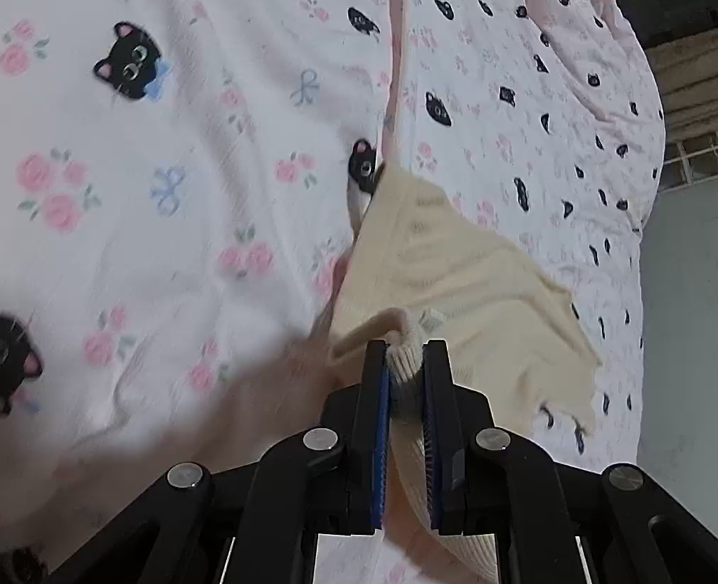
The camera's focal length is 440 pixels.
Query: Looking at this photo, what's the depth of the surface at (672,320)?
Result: 1447 millimetres.
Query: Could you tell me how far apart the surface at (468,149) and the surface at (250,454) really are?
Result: 293 millimetres.
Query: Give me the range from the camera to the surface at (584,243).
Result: 554 millimetres.
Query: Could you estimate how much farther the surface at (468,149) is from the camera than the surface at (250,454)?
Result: 192 millimetres.
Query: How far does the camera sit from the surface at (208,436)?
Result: 142 millimetres.
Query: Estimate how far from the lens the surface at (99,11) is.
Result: 121 millimetres.
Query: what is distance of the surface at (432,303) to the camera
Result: 236 millimetres.
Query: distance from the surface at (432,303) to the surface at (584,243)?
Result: 426 millimetres.
